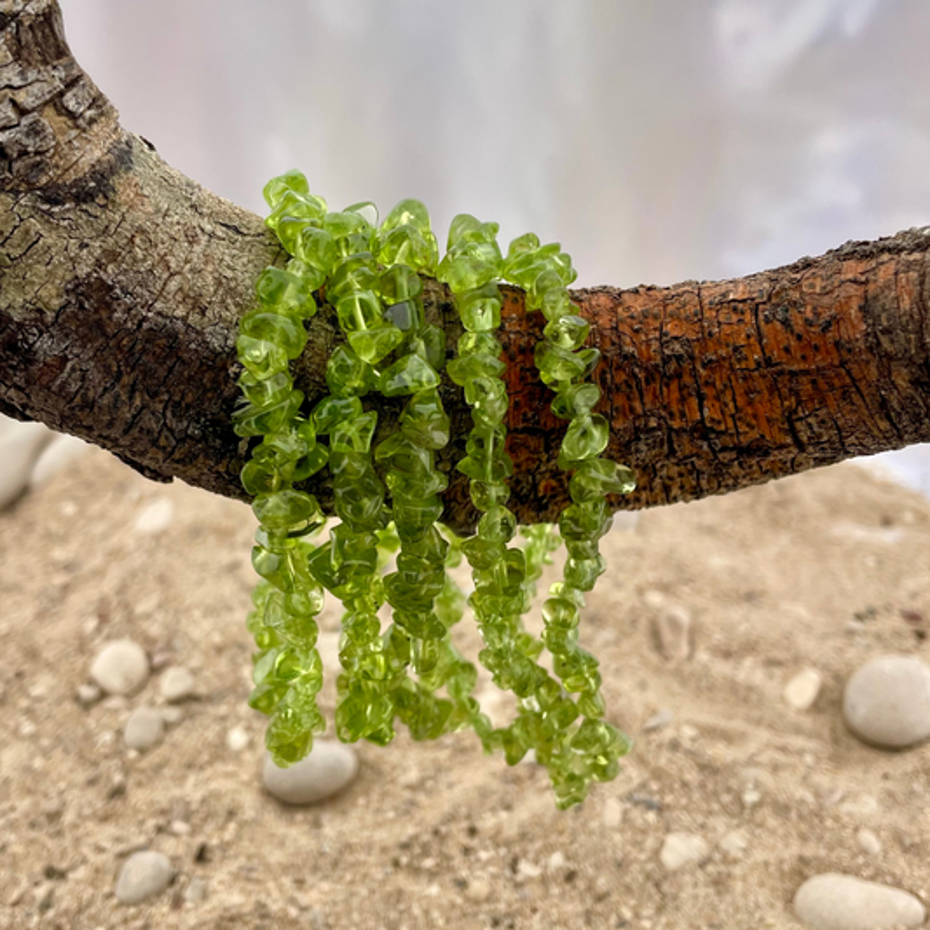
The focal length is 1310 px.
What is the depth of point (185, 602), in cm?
29.3
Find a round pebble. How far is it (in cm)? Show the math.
Pixel: (311, 775)
Endpoints: (267, 789), (356, 759)
Size in the image = √((356 - 267)² + (789 - 759)²) = 94 px
Real size ≈ 1.7 cm
Distance from the camera = focal length × real size / size in the image = 1310 × 1.7 / 94 = 23.7 cm
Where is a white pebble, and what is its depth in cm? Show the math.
Pixel: (854, 904)
Endpoints: (794, 899), (925, 913)
Size in the image = √((925 - 794)² + (913 - 899)²) = 132 px
Real size ≈ 2.0 cm
Distance from the camera = focal length × real size / size in the image = 1310 × 2.0 / 132 = 19.8 cm
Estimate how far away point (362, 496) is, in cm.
14.7
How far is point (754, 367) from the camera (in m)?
0.154
